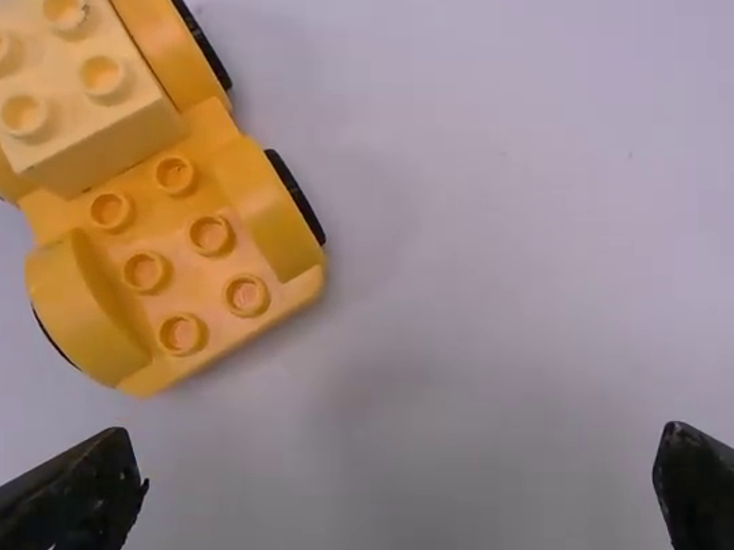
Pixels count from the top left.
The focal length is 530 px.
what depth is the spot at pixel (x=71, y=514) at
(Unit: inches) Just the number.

3.2

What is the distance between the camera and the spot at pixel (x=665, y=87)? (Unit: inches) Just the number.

5.9

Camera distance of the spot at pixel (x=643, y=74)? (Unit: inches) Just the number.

5.9

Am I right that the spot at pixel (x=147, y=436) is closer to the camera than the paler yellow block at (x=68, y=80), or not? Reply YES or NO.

NO.

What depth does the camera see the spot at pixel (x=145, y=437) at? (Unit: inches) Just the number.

5.3

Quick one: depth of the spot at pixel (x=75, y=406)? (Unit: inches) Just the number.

5.3

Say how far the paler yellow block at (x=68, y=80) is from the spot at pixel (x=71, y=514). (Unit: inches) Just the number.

3.2

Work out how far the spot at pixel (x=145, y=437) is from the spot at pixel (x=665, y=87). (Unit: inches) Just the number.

6.7

